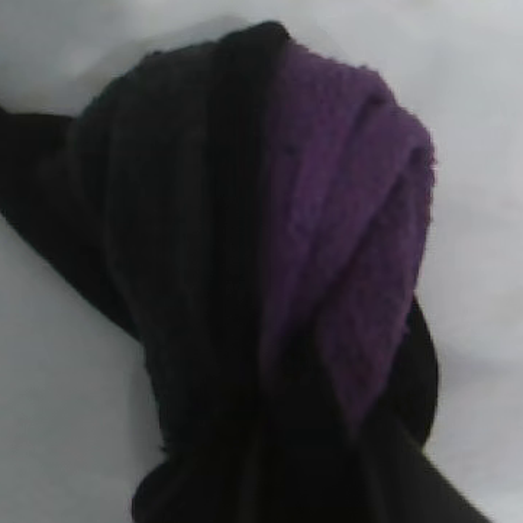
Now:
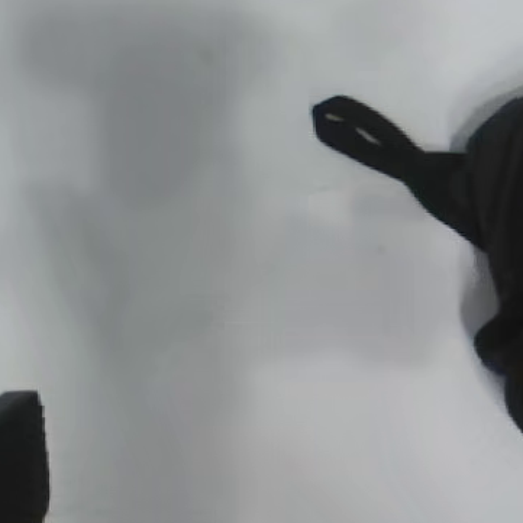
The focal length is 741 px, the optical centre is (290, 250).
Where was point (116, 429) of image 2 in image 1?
out of view
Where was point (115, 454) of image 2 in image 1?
out of view
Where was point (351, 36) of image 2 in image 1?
out of view
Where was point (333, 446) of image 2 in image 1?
out of view
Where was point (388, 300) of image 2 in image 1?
out of view
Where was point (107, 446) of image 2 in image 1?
out of view
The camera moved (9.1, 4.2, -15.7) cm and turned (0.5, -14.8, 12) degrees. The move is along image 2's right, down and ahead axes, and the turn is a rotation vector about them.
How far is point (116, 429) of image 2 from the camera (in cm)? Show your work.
Match in image 1: out of view, so can't triangulate
Depth: about 30.6 cm
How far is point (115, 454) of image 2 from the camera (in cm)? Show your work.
Match in image 1: out of view, so can't triangulate
Depth: about 30.7 cm
